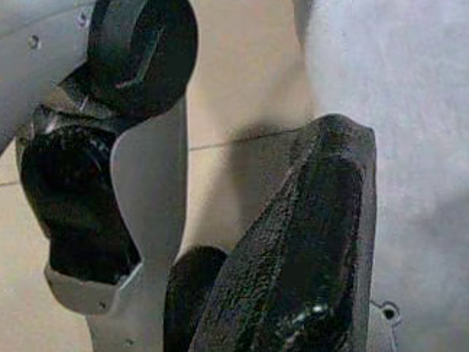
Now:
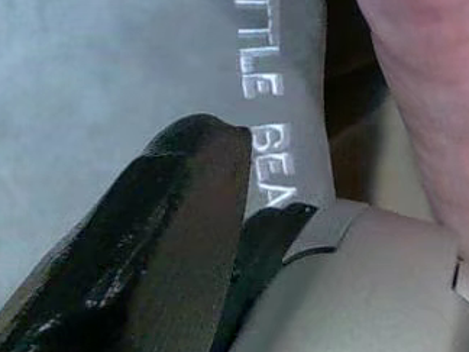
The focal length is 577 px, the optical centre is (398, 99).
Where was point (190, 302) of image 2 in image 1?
on the gripper
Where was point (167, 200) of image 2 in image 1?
on the gripper
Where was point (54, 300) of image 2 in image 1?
on the gripper
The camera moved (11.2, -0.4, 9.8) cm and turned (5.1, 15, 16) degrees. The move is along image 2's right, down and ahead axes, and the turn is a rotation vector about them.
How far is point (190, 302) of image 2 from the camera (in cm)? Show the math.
In image 1: it moves with the camera, so can't triangulate
Depth: about 7.4 cm
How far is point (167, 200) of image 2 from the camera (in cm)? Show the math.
In image 1: it moves with the camera, so can't triangulate
Depth: about 6.9 cm
